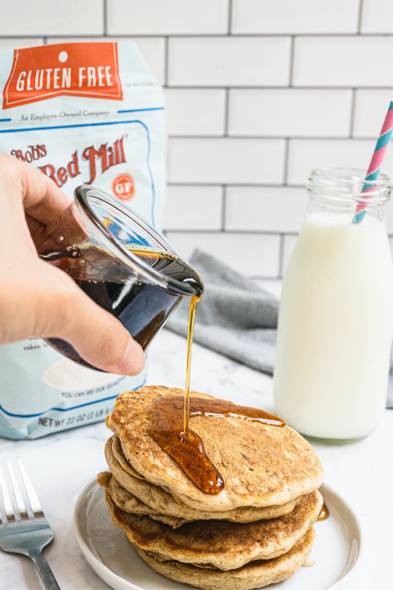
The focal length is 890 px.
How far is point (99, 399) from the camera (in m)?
0.572
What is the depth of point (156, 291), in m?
0.387
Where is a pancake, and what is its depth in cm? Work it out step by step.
Pixel: (218, 535)
Edge pixels: (128, 538), (311, 526)
Size in pixels = sqrt((311 - 128)^2 + (538 - 526)^2) = 183 px
Real size: about 8.8 cm
Distance from the camera = focal length * real size / size in pixels = 890 * 8.8 / 183 = 42.8 cm
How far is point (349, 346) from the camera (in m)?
0.532
